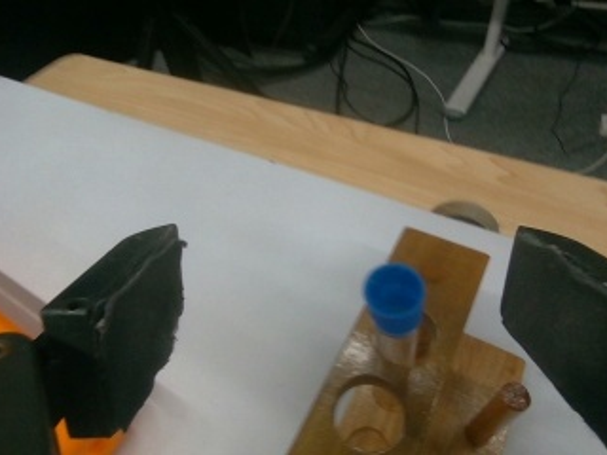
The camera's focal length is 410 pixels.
How far would I have to move to get from the wooden stand seen at (425,397) to the blue cap seen at (395,283) in a straight line (cm)?
Answer:
Approximately 4 cm
teleop here, will the blue cap seen at (395,283) fit between the pads at 3 cm open? Answer yes or no.
Answer:
Yes
